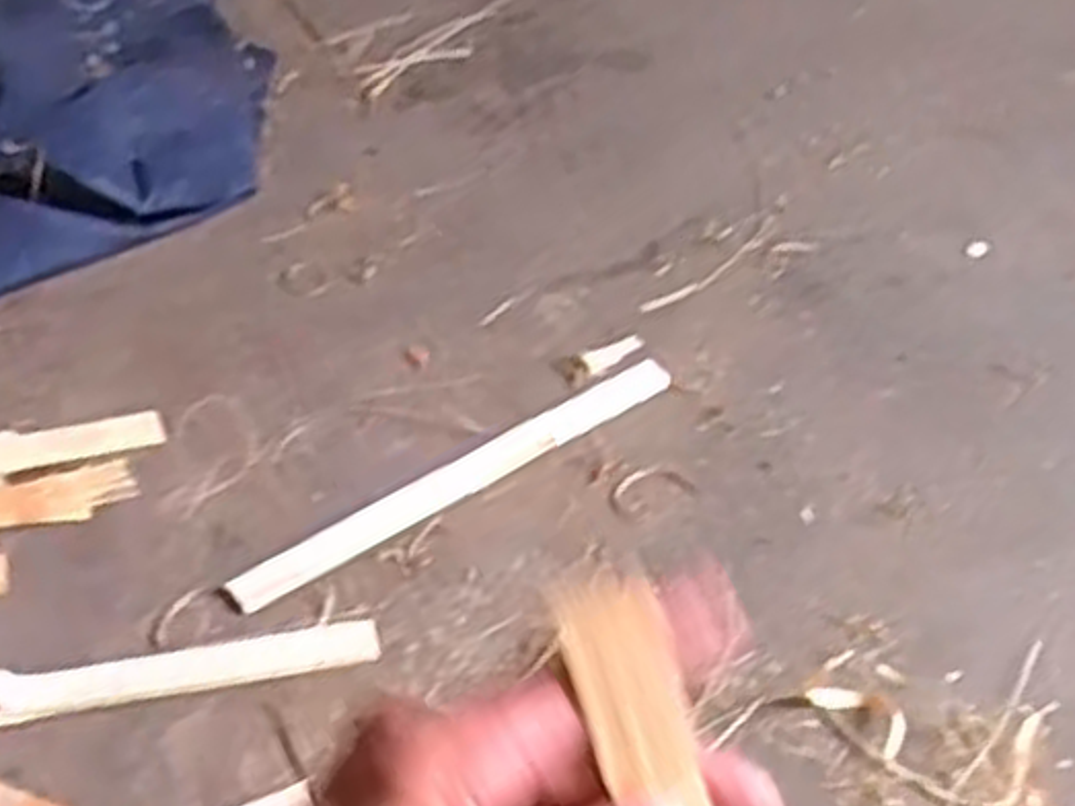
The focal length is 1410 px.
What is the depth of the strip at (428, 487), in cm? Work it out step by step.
Opposite edges: (230, 605), (664, 368)
Physical size ≈ 29.3 cm
Size in pixels = √((664 - 230)² + (605 - 368)²) = 494 px
Distance from the camera = focal length · physical size / size in pixels = 1410 · 29.3 / 494 = 83.6 cm
